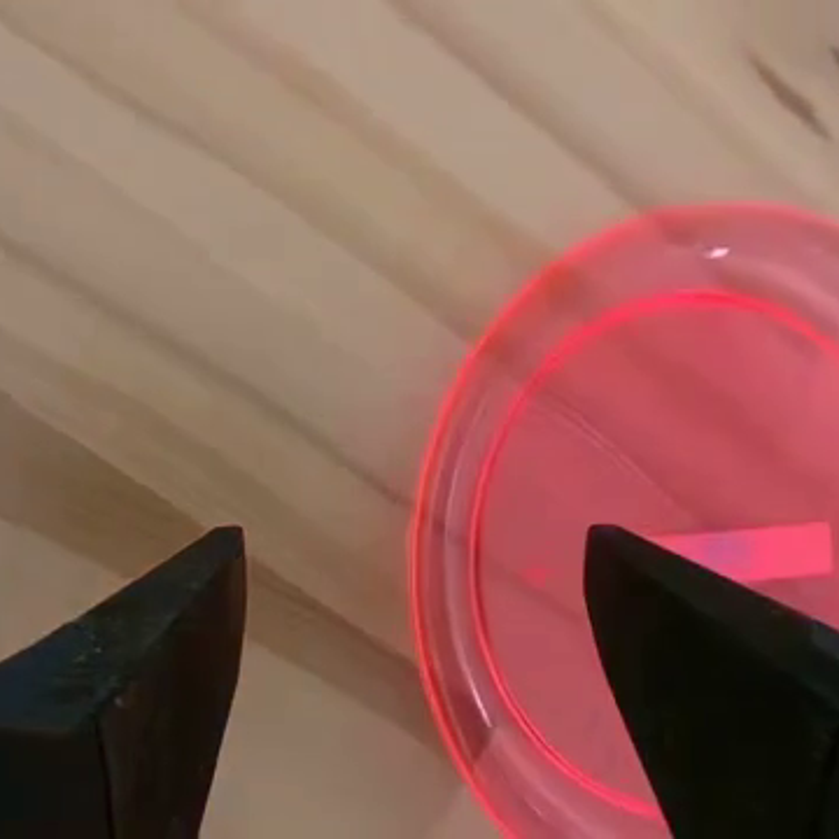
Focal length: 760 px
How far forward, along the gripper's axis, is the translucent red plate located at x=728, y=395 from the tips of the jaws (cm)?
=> 7.0 cm
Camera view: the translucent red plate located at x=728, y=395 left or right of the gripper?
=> right
